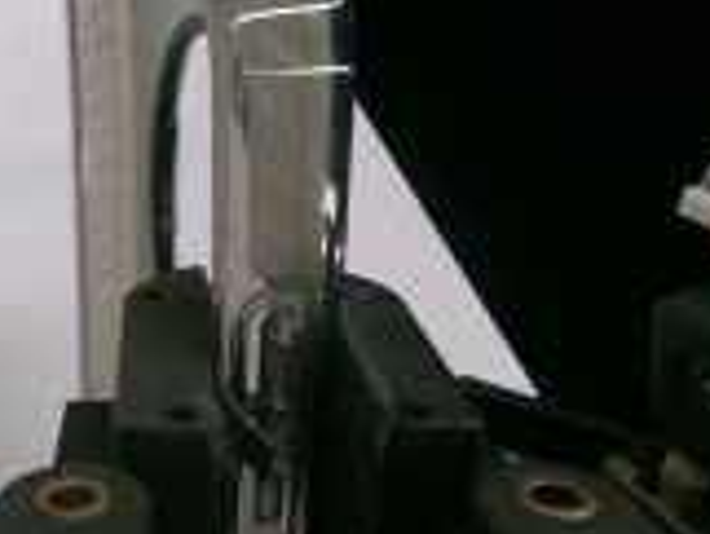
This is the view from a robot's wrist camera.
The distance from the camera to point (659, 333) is 19 centimetres.
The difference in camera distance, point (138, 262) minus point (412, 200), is -37 centimetres.
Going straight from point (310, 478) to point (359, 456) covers 1 centimetre.
